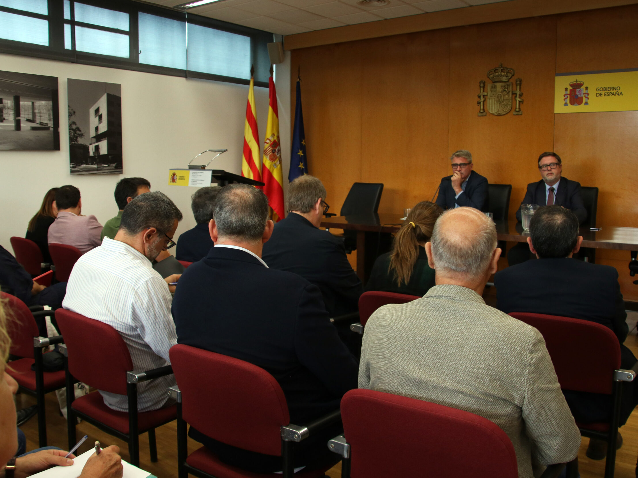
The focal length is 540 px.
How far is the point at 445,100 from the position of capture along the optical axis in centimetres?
622

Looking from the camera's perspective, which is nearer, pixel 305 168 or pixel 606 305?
pixel 606 305

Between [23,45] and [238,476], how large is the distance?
4.96 meters

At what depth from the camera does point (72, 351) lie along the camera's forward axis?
2.01 meters

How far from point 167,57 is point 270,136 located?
5.26 ft

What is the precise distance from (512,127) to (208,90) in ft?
12.0

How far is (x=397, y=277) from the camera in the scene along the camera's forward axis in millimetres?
2430

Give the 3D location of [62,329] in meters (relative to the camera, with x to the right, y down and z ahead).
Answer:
(-0.92, 0.33, 1.98)

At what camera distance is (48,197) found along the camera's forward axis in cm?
438

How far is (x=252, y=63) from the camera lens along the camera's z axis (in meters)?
7.22

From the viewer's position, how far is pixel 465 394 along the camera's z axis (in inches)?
47.4

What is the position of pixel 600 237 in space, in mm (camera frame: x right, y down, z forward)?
(1965, -12, 3755)

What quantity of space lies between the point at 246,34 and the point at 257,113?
1.02 m

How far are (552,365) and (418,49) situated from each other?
18.9 feet

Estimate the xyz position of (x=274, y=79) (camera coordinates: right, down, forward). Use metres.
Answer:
(-0.62, -2.24, 7.67)

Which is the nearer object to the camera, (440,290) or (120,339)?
(440,290)

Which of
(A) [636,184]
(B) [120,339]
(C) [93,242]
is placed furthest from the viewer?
(A) [636,184]

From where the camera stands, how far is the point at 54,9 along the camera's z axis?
5.30 metres

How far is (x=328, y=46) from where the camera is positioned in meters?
7.09

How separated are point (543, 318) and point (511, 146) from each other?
438 cm

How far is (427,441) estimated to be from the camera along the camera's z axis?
113 centimetres

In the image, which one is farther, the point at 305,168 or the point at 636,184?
the point at 305,168

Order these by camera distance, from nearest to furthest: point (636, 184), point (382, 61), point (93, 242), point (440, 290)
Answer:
point (440, 290) < point (93, 242) < point (636, 184) < point (382, 61)
